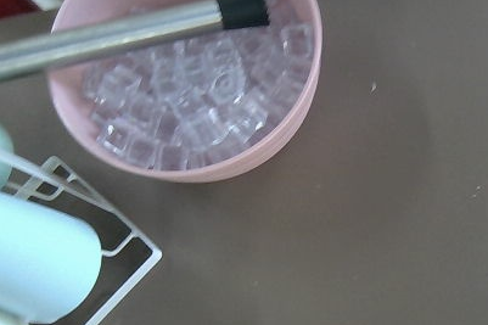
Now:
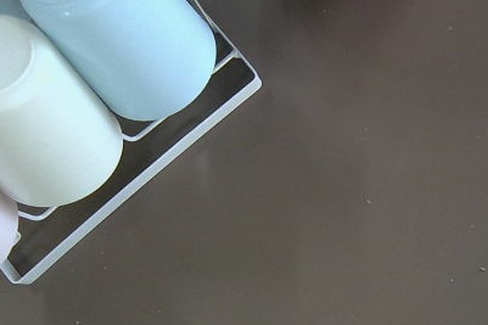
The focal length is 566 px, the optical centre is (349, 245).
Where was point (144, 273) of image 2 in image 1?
out of view
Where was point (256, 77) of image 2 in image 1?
[155, 250]
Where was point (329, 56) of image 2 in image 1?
[218, 221]
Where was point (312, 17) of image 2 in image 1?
[200, 189]
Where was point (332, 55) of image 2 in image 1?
[221, 219]
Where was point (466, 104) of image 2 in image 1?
[340, 248]
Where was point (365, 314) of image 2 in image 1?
out of view
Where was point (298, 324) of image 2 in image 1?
out of view
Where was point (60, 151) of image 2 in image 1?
out of view
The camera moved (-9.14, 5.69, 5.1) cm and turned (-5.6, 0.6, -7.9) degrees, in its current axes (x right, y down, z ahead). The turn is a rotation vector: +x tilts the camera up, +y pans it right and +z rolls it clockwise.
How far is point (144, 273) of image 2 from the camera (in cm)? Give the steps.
Same point in image 1: out of view, so can't triangulate
Estimated depth ~ 40.4 cm
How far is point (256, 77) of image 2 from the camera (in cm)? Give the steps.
Same point in image 1: (155, 250)
Lens distortion: small
Without the rotation = (155, 250) rotated by (5.6, -0.6, 7.9) degrees = (152, 167)
Shift in x = 152 - 256 = -104 px
Pixels from centre = 152 - 349 = -197 px
Depth = (focal length * move right - pixels from centre * move ahead) / shift = (566 * (-9.14) - (-197) * 5.1) / (-104) = (-5173.24 - (-1004.7)) / (-104) = -4168.54 / (-104) = 40.1 cm
